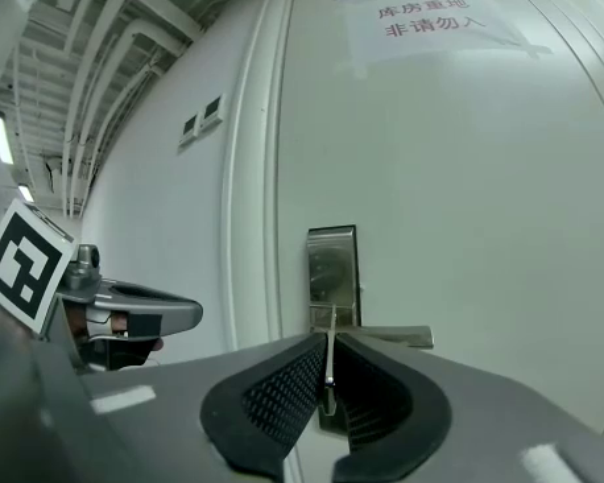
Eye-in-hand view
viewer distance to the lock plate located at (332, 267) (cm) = 24.8
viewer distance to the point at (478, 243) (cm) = 16.6
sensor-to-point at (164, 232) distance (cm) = 53.8
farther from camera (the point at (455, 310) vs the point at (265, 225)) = point at (265, 225)
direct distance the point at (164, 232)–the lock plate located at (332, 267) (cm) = 53.1
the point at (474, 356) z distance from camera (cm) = 15.7
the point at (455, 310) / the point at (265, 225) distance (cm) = 29.2
